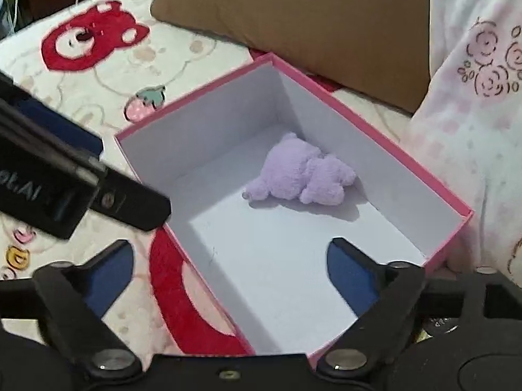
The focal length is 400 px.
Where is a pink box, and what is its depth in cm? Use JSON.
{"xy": [258, 257], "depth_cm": 34.8}
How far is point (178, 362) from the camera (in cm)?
5.7
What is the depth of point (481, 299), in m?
0.069
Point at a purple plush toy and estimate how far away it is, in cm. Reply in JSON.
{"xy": [297, 171], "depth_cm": 36.4}
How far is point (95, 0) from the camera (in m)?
0.739
